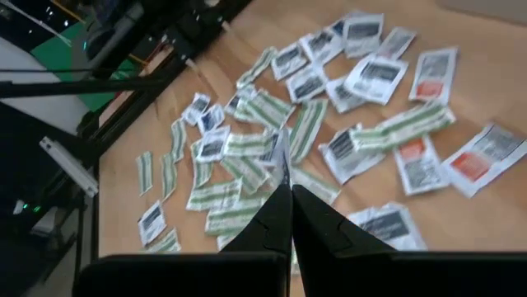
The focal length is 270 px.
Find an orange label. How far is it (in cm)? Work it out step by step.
Position in the image: (469, 164)
Edges: (464, 174), (477, 156)
Size in pixels = sqrt((477 - 464)^2 + (174 - 156)^2) = 22 px
Actual size ≈ 1.8 cm
Depth = focal length * actual size / size in pixels = 270 * 1.8 / 22 = 22.1 cm
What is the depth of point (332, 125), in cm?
29.6
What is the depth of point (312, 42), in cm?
36.8
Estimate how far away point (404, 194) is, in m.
0.223
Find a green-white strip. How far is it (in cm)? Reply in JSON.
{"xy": [310, 120], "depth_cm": 31.6}
